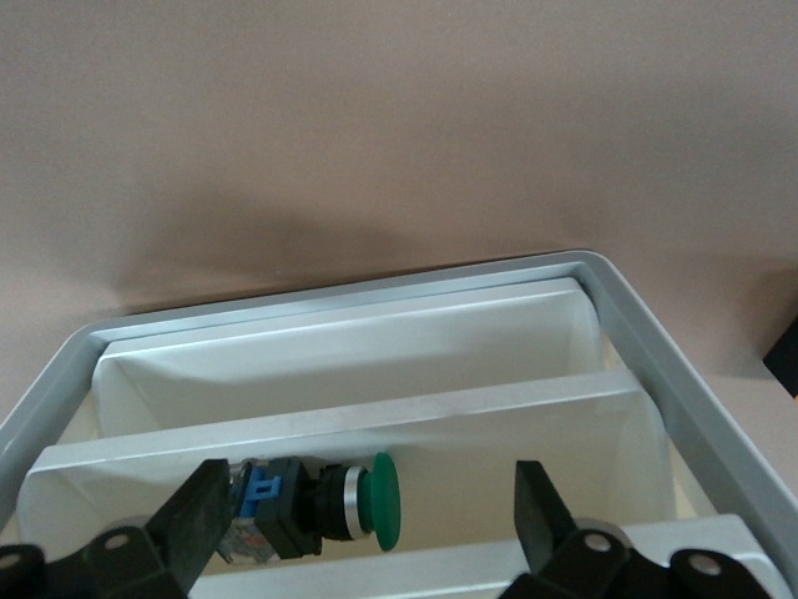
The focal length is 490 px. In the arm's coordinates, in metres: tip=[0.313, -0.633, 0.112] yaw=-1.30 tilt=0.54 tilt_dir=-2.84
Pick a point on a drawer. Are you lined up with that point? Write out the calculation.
Drawer: pixel (374, 418)
Spot straight below the gripper: (374, 413)
Gap right in the picture ≈ 0.000 m
Gap up in the picture ≈ -0.005 m
Picture right, in the arm's axes = (cos(yaw), sin(yaw)) = (cos(-1.30), sin(-1.30)) = (0.267, -0.964)
Picture up, in the arm's axes = (-sin(yaw), cos(yaw)) = (0.964, 0.267)
Move = gap right * picture right + gap up * picture up = 0.000 * (0.267, -0.964) + (-0.005) * (0.964, 0.267) = (-0.005, -0.001) m
Target = tip + move = (0.313, -0.633) + (-0.005, -0.001) = (0.308, -0.634) m
Length of the move = sqrt((-0.005)^2 + (-0.001)^2) = 0.005 m
Lined up (within 0.02 m)? 0.005 < 0.02, so yes
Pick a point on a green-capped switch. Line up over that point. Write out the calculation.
Green-capped switch: pixel (327, 504)
Spot straight below the gripper: (374, 413)
Gap right in the picture ≈ -0.020 m
Gap up in the picture ≈ -0.031 m
Picture right, in the arm's axes = (cos(yaw), sin(yaw)) = (cos(-1.30), sin(-1.30)) = (0.267, -0.964)
Picture up, in the arm's axes = (-sin(yaw), cos(yaw)) = (0.964, 0.267)
Move = gap right * picture right + gap up * picture up = -0.020 * (0.267, -0.964) + (-0.031) * (0.964, 0.267) = (-0.035, 0.011) m
Target = tip + move = (0.313, -0.633) + (-0.035, 0.011) = (0.278, -0.622) m
Length of the move = sqrt((-0.035)^2 + 0.011^2) = 0.037 m
Lined up to begin with (within 0.02 m)? 0.037 >= 0.02, so no
